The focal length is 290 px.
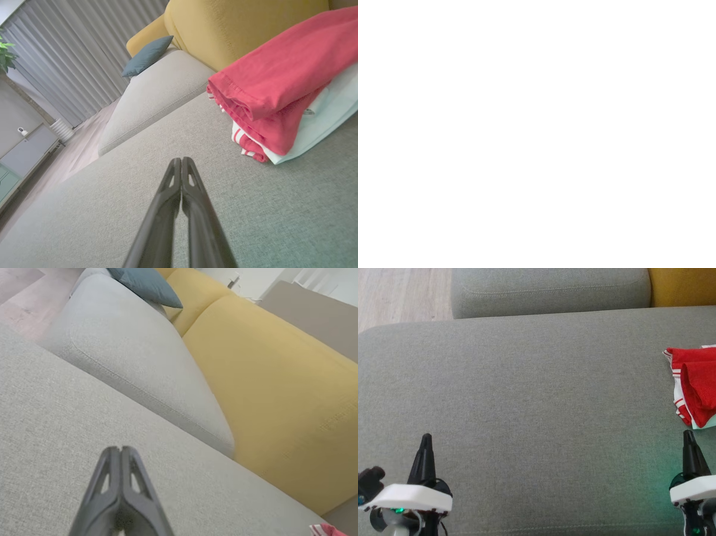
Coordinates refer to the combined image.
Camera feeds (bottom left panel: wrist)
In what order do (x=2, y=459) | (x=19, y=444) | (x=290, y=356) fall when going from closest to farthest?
(x=2, y=459)
(x=19, y=444)
(x=290, y=356)

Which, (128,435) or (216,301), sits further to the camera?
(216,301)

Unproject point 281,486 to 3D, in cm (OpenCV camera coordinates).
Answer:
(26.6, 22.6, 81.7)

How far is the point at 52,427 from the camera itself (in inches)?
10.83

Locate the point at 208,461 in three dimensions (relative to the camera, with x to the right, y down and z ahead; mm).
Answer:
(46, 96, 478)

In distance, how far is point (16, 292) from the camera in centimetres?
146.7

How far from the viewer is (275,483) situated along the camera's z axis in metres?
0.812

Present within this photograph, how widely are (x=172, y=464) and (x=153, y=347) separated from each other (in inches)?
21.73

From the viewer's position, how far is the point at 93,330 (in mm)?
688

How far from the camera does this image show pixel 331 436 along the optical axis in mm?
760

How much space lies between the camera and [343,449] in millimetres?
777

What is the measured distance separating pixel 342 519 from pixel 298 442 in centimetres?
31.7

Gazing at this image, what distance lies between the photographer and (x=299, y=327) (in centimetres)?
153.9

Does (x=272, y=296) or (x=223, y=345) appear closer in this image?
(x=223, y=345)

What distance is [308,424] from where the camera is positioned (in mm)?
776

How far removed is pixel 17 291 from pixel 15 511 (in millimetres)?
1656

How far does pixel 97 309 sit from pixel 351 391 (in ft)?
2.225

